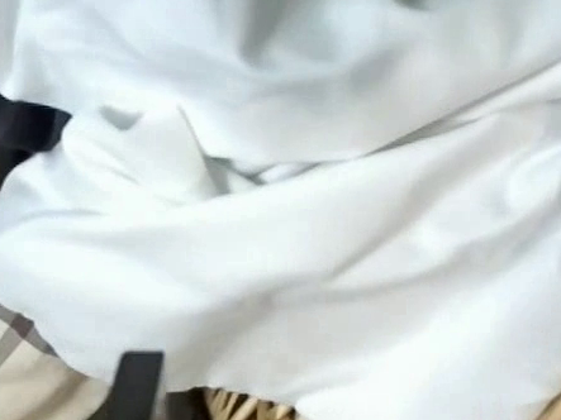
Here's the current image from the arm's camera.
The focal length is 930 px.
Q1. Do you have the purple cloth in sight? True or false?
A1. false

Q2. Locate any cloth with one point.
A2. (329, 170)

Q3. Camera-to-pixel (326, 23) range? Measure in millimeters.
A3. 259 millimeters

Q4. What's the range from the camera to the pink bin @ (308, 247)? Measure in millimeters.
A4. not visible

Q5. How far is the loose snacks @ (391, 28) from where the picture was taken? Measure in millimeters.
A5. not visible

